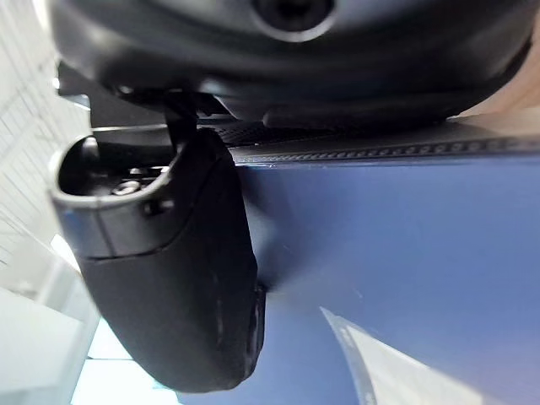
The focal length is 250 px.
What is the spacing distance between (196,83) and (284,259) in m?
0.058

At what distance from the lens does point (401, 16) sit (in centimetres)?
3.8

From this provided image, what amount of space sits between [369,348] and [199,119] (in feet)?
0.292

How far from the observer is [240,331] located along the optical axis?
8.0cm

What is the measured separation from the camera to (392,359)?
7.6 cm

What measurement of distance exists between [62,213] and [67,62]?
1.25 inches

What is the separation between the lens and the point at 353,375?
9.1 cm

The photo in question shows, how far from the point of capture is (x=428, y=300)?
0.060m

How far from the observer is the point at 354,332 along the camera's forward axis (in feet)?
0.261

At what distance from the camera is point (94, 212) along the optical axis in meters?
0.049

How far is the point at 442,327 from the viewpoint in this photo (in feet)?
0.201

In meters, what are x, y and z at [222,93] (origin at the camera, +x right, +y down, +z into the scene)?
(-0.011, -0.023, 0.052)

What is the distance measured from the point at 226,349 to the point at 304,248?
0.121 ft

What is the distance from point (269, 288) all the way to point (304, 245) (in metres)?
0.032

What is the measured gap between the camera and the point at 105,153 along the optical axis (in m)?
0.056

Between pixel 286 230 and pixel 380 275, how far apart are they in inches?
1.15

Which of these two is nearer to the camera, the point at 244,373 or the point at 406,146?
the point at 406,146

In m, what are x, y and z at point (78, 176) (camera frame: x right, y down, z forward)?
(-0.042, -0.006, 0.054)

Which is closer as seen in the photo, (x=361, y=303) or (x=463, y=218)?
(x=463, y=218)

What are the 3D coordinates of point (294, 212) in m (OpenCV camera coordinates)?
(0.005, 0.002, 0.074)

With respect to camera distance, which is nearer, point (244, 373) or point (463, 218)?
point (463, 218)
